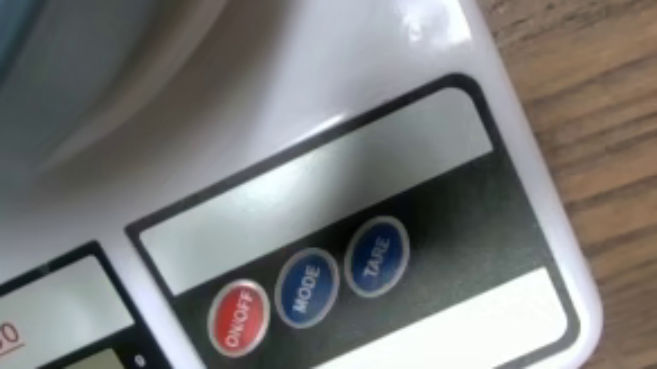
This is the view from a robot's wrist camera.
is the surface at (210,104) further away than 20 cm from cam

No

Now find how far the surface at (52,356) is from the surface at (140,66). Answer in centimeters.

5.8

If you measured straight from the surface at (507,21) to the surface at (309,311) with a ruler, what would you get? Answer in centimeters.

6.9

